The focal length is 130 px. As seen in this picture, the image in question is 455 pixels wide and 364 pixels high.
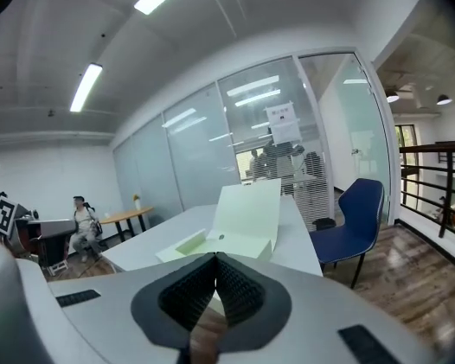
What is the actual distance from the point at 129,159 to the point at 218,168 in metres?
2.21

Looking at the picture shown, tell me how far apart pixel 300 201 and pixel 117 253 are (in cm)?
177.8

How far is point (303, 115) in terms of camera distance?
136.3 centimetres

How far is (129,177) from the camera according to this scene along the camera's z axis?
2565mm

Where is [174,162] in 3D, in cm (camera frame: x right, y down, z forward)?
(-87.2, -33.4, 204.7)

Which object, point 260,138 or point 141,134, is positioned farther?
point 141,134

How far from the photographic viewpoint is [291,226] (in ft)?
1.72

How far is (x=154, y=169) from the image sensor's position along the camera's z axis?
7.334ft

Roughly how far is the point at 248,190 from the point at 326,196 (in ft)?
4.45

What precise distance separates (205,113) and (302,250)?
1.92 metres

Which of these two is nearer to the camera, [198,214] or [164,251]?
[164,251]

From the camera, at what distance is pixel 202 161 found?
1869 millimetres

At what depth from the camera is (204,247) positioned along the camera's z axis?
1.647 feet

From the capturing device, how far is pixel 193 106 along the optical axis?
1806mm

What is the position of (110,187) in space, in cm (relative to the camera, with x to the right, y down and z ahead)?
(-299.5, 13.4, 263.3)

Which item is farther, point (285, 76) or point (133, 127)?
point (133, 127)

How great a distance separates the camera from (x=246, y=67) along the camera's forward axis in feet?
4.77

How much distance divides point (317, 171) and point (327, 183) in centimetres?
18.5

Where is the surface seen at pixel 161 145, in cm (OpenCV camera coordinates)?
(-115.3, -65.1, 210.3)

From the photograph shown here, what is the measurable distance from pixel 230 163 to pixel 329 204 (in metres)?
1.35

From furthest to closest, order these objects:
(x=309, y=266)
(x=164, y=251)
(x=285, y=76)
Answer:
(x=285, y=76) → (x=164, y=251) → (x=309, y=266)

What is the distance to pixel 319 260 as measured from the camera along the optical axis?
650 mm

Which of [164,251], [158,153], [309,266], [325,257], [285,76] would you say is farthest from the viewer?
[158,153]
